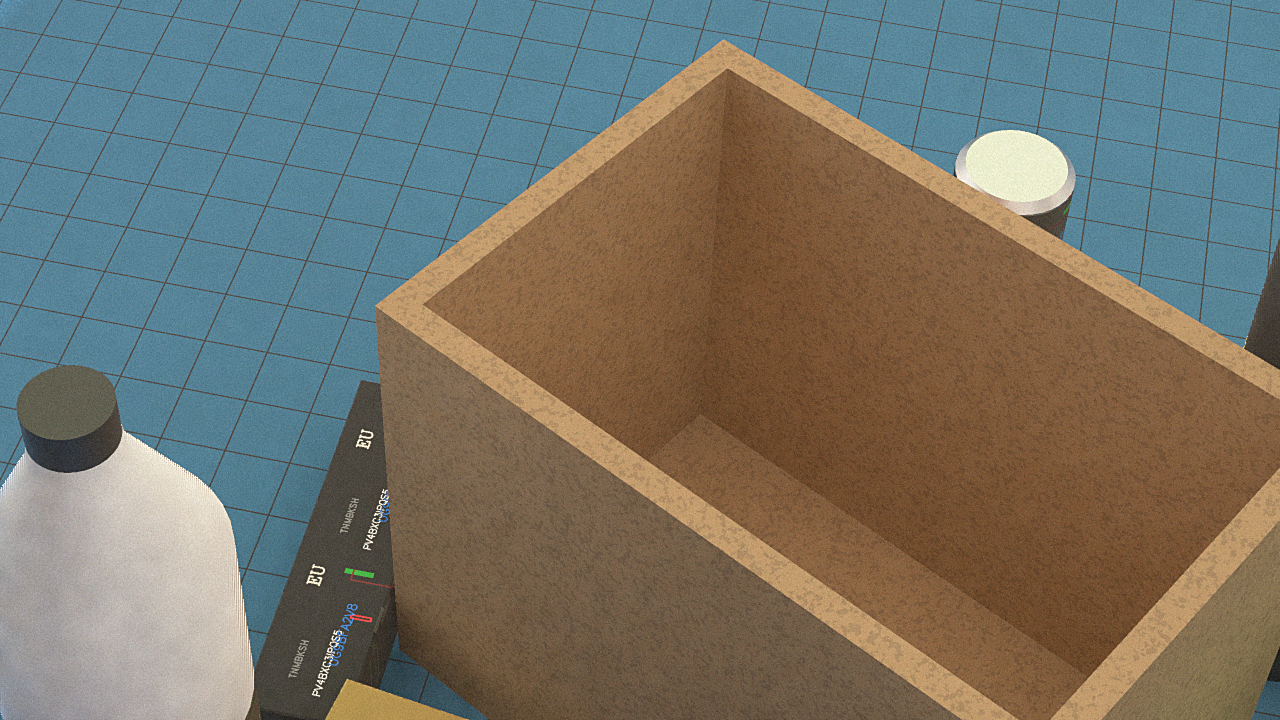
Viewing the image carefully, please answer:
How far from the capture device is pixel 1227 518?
959mm

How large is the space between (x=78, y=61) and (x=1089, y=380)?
2.007ft

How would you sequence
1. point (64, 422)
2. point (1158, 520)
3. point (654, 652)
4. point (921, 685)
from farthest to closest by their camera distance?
point (1158, 520), point (654, 652), point (921, 685), point (64, 422)

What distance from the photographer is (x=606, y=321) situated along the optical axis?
1.044m

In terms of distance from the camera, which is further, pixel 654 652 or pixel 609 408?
pixel 609 408

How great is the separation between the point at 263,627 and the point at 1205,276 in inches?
19.58

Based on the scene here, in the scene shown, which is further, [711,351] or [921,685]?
[711,351]

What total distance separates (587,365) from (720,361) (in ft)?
0.333

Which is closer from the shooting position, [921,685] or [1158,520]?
[921,685]

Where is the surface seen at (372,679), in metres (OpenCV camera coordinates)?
(-0.112, 0.134, 1.051)

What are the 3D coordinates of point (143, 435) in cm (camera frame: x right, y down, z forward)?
(-22.9, 3.5, 115.7)

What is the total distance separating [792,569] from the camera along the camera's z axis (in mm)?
845

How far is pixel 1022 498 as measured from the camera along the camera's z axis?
104.0 cm

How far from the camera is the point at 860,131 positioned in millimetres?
987

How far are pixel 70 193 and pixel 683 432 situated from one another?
0.341 m

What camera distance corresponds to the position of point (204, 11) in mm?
1352

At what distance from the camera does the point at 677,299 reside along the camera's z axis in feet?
3.566

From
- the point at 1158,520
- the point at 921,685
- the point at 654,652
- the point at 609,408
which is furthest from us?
the point at 609,408

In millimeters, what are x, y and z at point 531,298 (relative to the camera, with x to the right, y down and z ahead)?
(-43, -24, 982)

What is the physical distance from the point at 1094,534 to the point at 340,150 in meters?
0.465

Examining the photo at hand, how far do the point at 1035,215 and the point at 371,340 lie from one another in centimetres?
32.5

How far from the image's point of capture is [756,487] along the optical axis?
3.755 ft

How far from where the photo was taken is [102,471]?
30.40 inches
